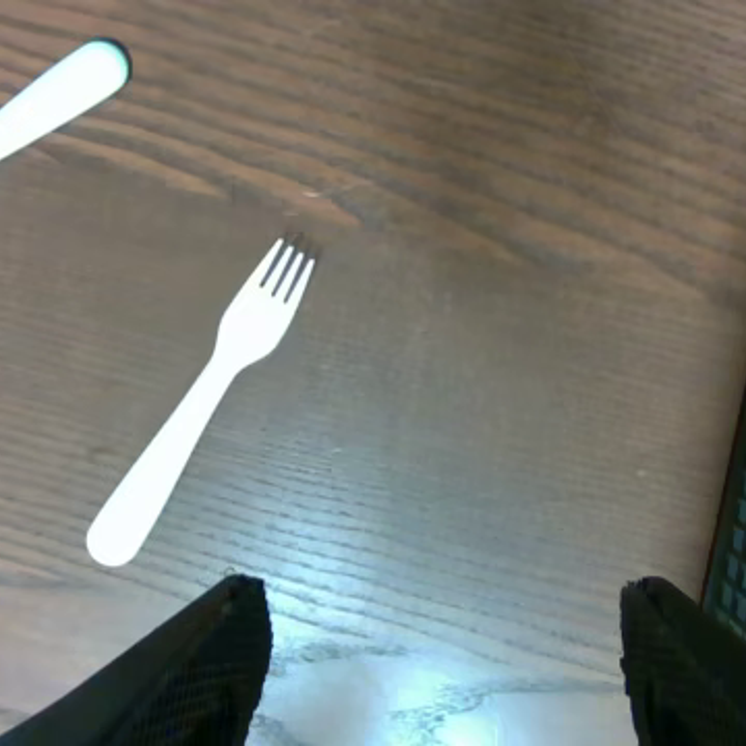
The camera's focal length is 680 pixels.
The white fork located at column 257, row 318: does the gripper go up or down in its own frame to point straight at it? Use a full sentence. To aim directly at the white fork located at column 257, row 318, the end effector must shift, in its own frame, down.
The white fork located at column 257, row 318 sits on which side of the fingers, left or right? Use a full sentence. The white fork located at column 257, row 318 lies to the gripper's left.
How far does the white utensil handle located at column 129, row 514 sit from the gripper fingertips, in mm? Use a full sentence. Distance from the claw tips to the white utensil handle located at column 129, row 514 is estimated at 242 millimetres.
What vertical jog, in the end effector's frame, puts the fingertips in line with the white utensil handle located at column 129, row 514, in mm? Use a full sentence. The up/down move of the end effector in its own frame that lines it up with the white utensil handle located at column 129, row 514 is 113 millimetres down.
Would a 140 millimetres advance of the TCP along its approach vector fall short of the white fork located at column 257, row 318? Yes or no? yes
